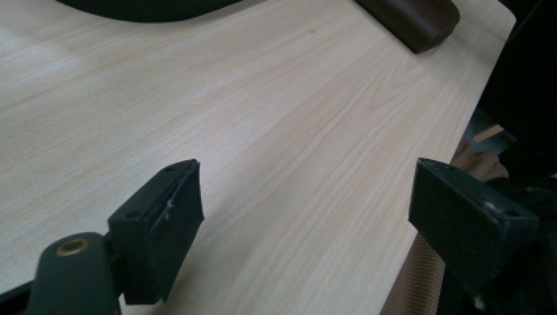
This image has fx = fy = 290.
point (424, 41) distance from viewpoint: 260 millimeters
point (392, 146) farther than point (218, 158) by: 51 millimeters
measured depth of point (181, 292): 118 millimeters
